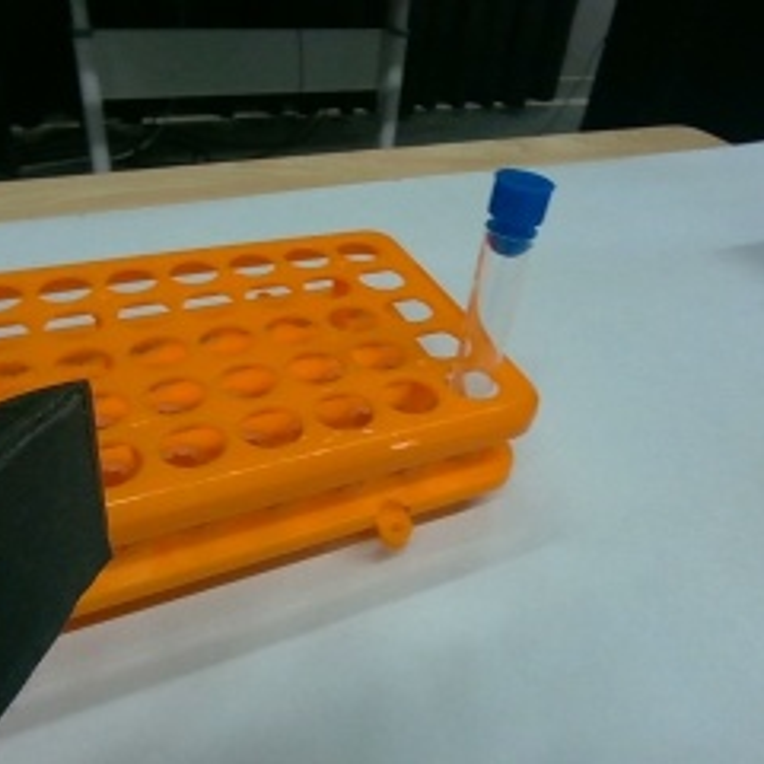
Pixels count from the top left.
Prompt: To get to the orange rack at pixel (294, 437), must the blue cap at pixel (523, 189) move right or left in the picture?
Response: left

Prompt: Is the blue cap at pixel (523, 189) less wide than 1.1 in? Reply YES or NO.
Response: YES

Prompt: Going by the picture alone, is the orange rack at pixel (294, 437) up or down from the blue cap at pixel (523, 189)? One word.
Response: down

